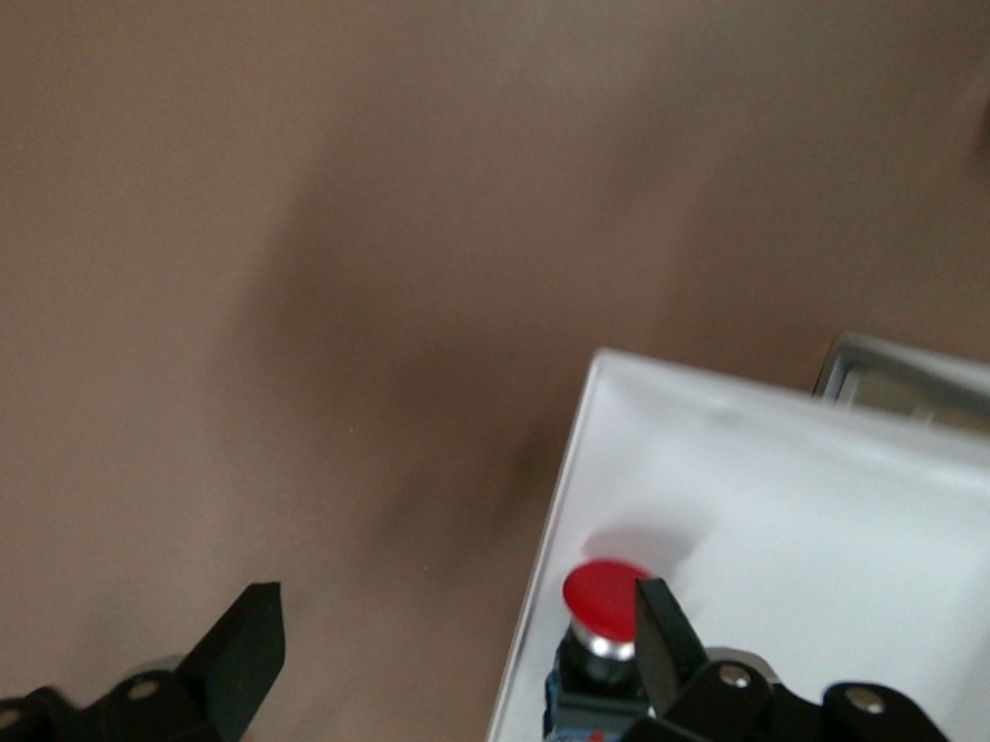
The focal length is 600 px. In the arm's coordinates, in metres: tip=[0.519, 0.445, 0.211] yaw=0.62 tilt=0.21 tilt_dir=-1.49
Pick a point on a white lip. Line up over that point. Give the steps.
White lip: pixel (604, 648)
Spot straight below the gripper: (515, 369)
Offset right in the image ≈ 0.042 m
Offset up in the image ≈ -0.032 m
Image right, in the arm's axes = (cos(yaw), sin(yaw)) = (cos(0.62), sin(0.62)) = (0.814, 0.581)
Image up, in the arm's axes = (-sin(yaw), cos(yaw)) = (-0.581, 0.814)
Move = offset right · image right + offset up · image up = 0.042 · (0.814, 0.581) + (-0.032) · (-0.581, 0.814) = (0.053, -0.002) m
Target = tip + move = (0.519, 0.445) + (0.053, -0.002) = (0.572, 0.443) m
Length of the move = √(0.053² + (-0.002)²) = 0.053 m
Lined up to begin with (within 0.02 m)? 0.053 ≥ 0.02, so no
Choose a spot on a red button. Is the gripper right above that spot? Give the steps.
Red button: pixel (599, 588)
Spot straight below the gripper: (515, 369)
Offset right in the image ≈ 0.041 m
Offset up in the image ≈ -0.023 m
Image right, in the arm's axes = (cos(yaw), sin(yaw)) = (cos(0.62), sin(0.62)) = (0.814, 0.581)
Image up, in the arm's axes = (-sin(yaw), cos(yaw)) = (-0.581, 0.814)
Move = offset right · image right + offset up · image up = 0.041 · (0.814, 0.581) + (-0.023) · (-0.581, 0.814) = (0.047, 0.005) m
Target = tip + move = (0.519, 0.445) + (0.047, 0.005) = (0.566, 0.450) m
Length of the move = √(0.047² + 0.005²) = 0.047 m
Lined up (within 0.02 m)? 0.047 ≥ 0.02, so no
